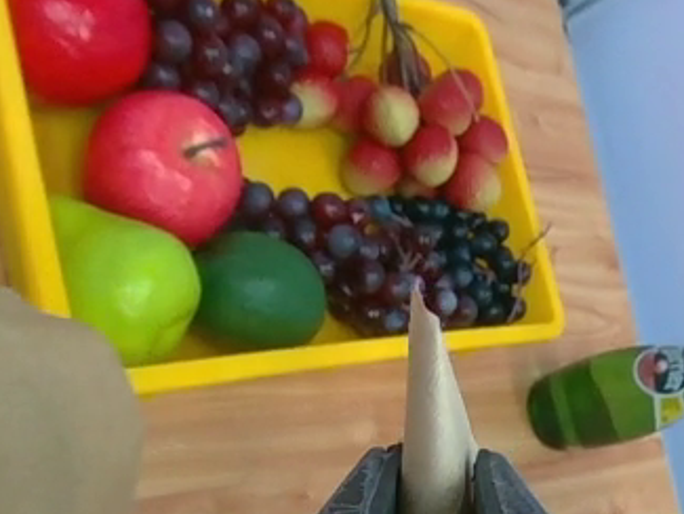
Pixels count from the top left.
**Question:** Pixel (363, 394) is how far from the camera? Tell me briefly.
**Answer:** Looks like 574 millimetres.

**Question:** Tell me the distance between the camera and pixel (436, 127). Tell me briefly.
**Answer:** 599 millimetres.

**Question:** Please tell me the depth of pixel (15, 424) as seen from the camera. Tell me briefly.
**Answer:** 203 millimetres.

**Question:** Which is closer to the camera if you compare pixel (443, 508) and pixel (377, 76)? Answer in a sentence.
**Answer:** Pixel (443, 508) is closer to the camera.

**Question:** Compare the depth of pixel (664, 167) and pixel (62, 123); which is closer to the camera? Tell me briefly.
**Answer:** Pixel (62, 123), I think.

